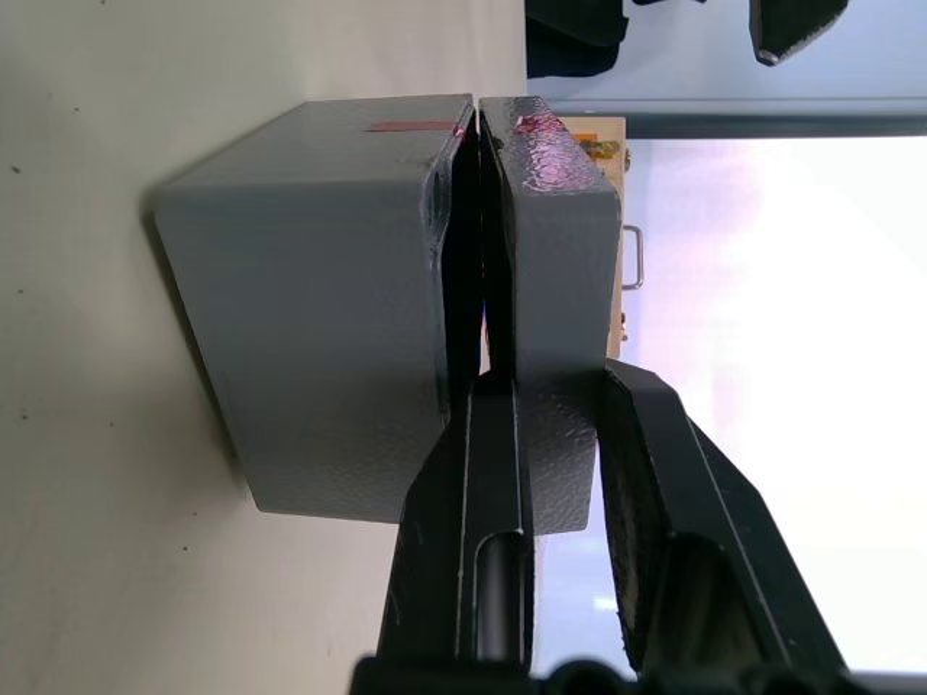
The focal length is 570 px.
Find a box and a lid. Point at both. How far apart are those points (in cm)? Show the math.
Box: at (319, 290), depth: about 8.5 cm
Lid: at (543, 232), depth: about 7.9 cm
Difference across the image: about 3.4 cm
Depth difference = 8.5 - 7.9 = 0.6 cm
Total distance = sqrt(difference across the image^2 + depth difference^2) = sqrt(3.4^2 + 0.6^2) = 3.5 cm
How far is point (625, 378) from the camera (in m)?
0.086
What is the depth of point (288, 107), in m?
0.132
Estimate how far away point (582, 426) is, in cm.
9.6
